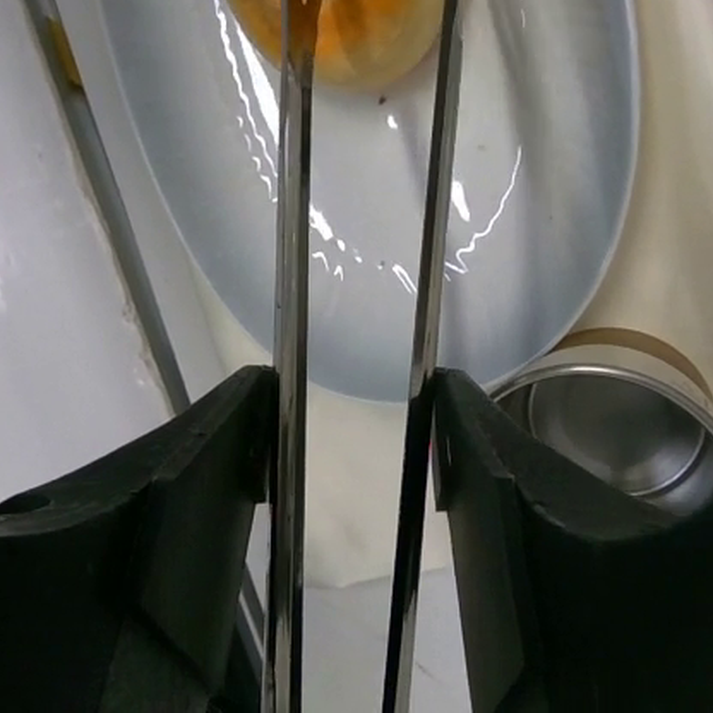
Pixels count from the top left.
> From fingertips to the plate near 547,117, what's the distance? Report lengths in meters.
about 0.128m
